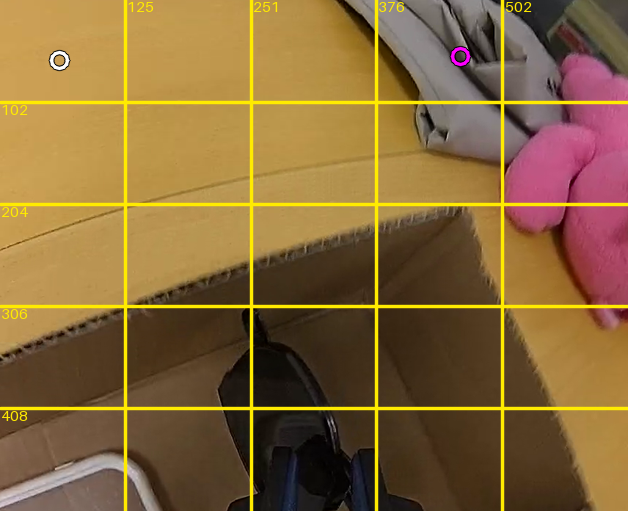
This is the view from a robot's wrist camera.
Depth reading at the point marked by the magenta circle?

376 mm.

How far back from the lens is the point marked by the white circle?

263 mm.

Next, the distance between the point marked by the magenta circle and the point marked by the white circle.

331 mm.

